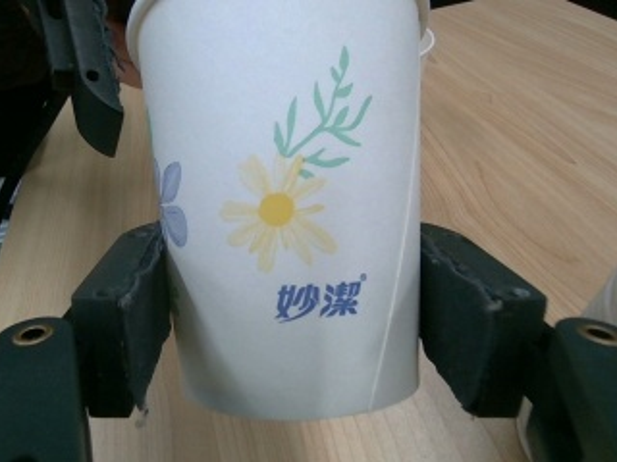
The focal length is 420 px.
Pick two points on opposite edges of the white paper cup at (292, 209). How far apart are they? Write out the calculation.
Physical span: about 4.8 cm
Edges: (162, 209), (419, 209)
Span in the image = 419 - 162 = 257 px
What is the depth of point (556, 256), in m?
0.237
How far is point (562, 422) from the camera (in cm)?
6.0
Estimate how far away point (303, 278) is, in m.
0.071
